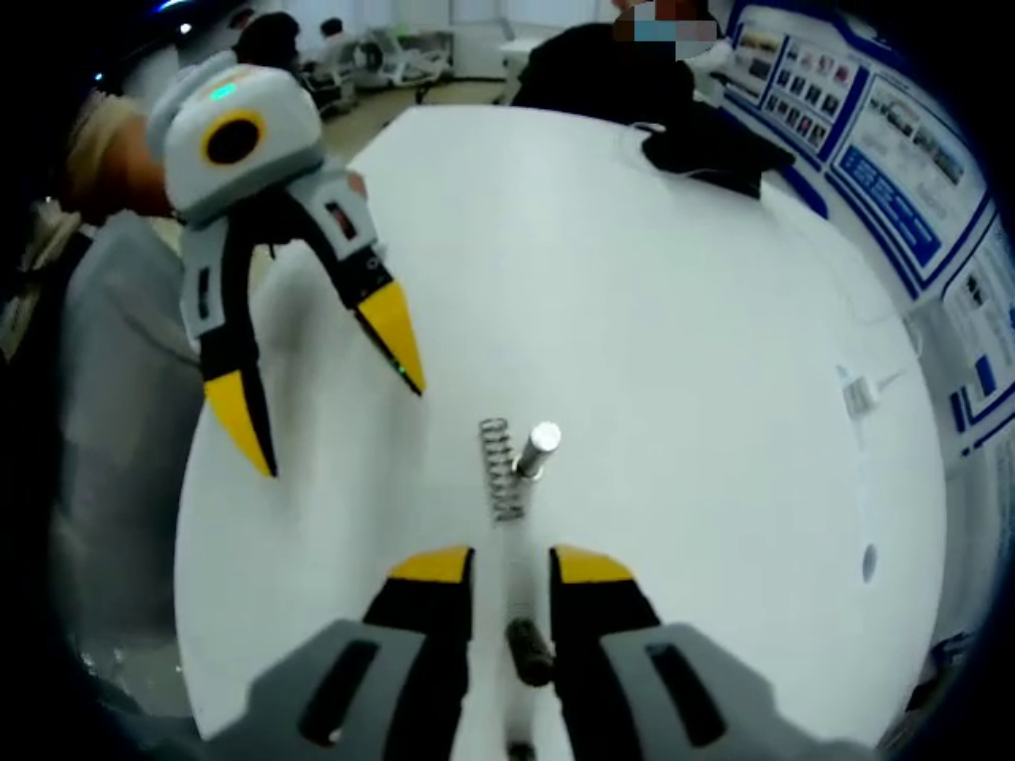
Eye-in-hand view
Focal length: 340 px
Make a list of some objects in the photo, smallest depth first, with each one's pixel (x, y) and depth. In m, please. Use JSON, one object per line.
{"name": "black cylindrical part", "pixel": [532, 657], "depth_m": 0.091}
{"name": "silver metal pin", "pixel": [543, 441], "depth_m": 0.120}
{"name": "metal spring", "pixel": [498, 454], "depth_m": 0.174}

